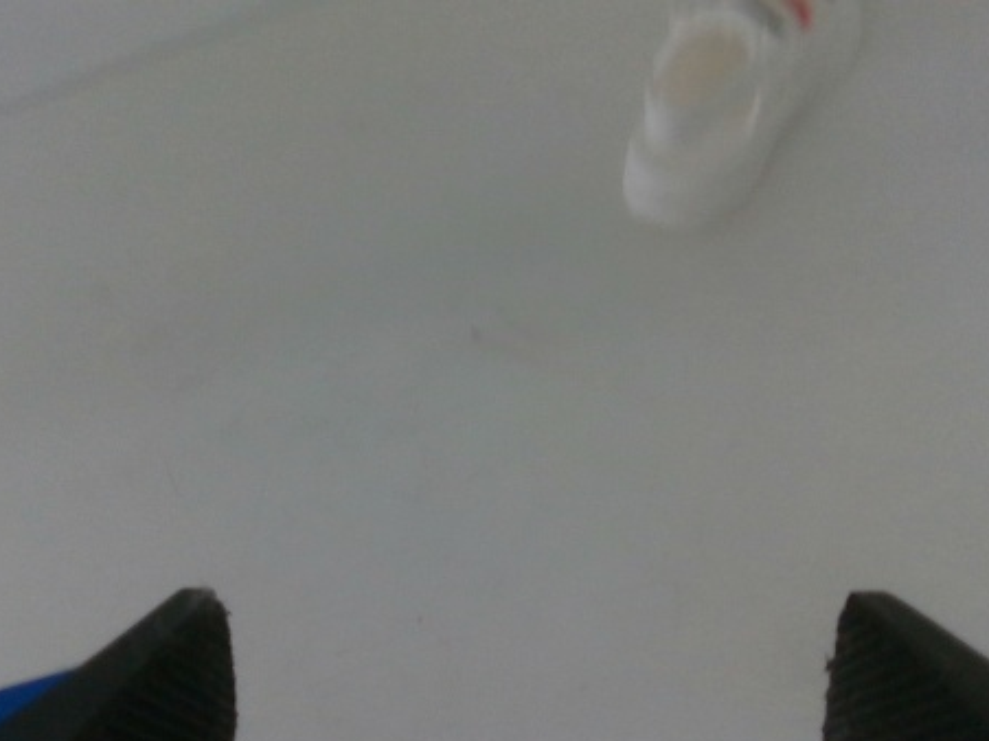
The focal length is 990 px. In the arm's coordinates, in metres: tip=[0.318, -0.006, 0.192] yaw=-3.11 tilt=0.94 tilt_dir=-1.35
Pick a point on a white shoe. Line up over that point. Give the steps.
White shoe: pixel (753, 53)
Where the gripper would land: below the picture
Error right in the picture ≈ 0.059 m
Error up in the picture ≈ 0.248 m
Picture right, in the arm's axes = (cos(yaw), sin(yaw)) = (cos(-3.11), sin(-3.11)) = (-1.000, -0.032)
Picture up, in the arm's axes = (-sin(yaw), cos(yaw)) = (0.032, -1.000)
Move = error right × picture right + error up × picture up = 0.059 × (-1.000, -0.032) + 0.248 × (0.032, -1.000) = (-0.051, -0.250) m
Target = tip + move = (0.318, -0.006) + (-0.051, -0.250) = (0.267, -0.256) m
Length of the move = √((-0.051)² + (-0.250)²) = 0.255 m
Lined up before the move (within 0.02 m)? 0.255 ≥ 0.02, so no
